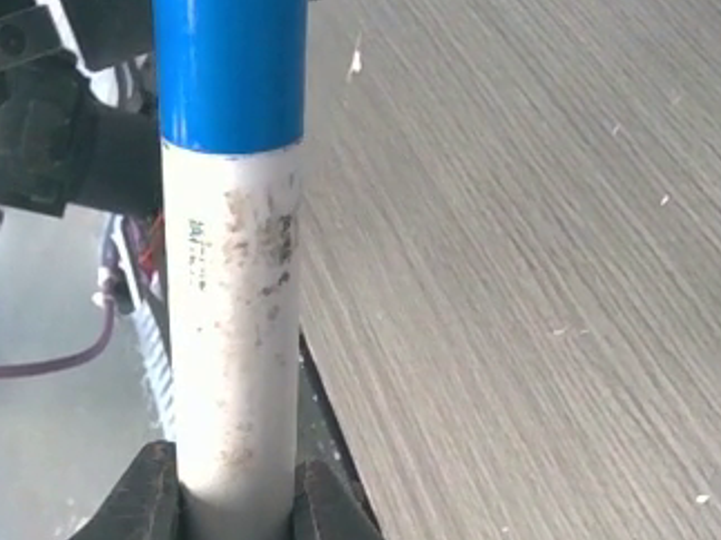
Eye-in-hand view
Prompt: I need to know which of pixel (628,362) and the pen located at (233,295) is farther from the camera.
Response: Pixel (628,362)

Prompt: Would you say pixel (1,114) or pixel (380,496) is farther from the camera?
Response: Pixel (1,114)

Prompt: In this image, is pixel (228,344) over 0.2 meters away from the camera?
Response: No

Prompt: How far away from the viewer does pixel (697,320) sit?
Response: 0.304 meters

